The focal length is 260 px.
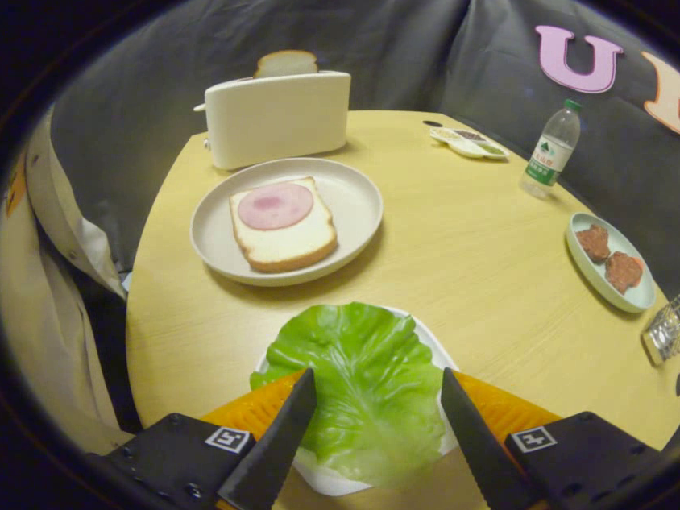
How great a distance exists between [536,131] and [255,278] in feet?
2.63

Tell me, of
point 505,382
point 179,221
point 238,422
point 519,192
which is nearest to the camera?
point 238,422

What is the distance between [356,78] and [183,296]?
910 millimetres

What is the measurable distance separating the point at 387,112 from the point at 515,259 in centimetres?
61.1

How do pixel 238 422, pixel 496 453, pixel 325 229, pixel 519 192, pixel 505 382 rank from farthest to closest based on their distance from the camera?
pixel 519 192, pixel 325 229, pixel 505 382, pixel 238 422, pixel 496 453

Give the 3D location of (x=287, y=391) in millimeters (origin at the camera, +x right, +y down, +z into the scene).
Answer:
(-30, 76, 113)

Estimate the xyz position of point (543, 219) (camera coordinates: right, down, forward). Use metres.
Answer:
(0.312, -0.072, 0.320)

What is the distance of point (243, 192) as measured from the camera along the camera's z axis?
293 mm

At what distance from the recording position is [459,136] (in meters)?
0.49

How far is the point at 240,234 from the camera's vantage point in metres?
0.25

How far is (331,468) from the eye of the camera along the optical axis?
98 millimetres

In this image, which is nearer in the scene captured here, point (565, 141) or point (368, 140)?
point (565, 141)

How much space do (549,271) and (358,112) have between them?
25.18 inches

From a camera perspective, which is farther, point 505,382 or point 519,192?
point 519,192

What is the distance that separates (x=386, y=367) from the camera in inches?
5.64

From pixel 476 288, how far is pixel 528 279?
7.6 centimetres

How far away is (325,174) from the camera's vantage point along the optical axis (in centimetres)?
32.9

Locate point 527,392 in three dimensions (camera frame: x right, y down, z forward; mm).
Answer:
(156, 136, 154)

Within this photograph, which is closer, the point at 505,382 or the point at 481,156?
the point at 505,382

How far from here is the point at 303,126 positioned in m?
0.35

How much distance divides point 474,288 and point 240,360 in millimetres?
230

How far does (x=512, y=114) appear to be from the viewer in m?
0.56

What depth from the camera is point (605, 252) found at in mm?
245
